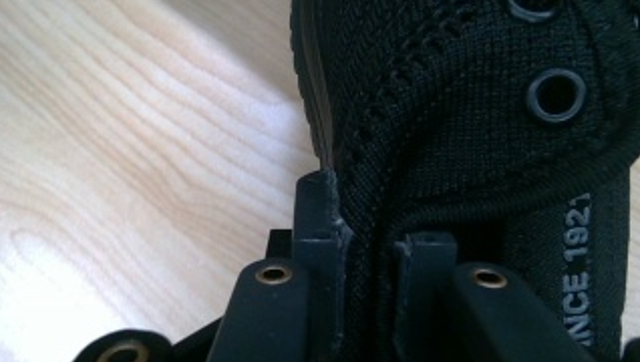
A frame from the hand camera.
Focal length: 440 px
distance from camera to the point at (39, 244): 184 mm.
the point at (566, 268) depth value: 86 mm.
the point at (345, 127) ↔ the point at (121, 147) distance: 147 mm.
